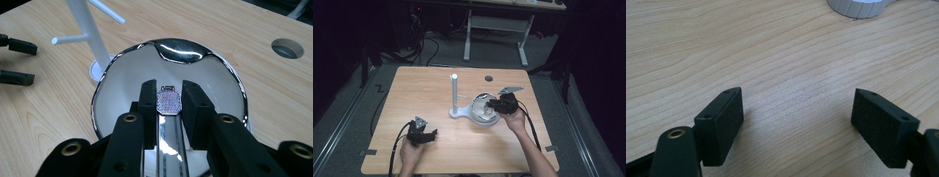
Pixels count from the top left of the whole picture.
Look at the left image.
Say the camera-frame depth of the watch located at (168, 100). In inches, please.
4.4 in

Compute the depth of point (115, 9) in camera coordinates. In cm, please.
36.7 cm

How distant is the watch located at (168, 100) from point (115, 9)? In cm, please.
33.7 cm

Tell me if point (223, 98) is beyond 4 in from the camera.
yes

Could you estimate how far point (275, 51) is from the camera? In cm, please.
27.9 cm

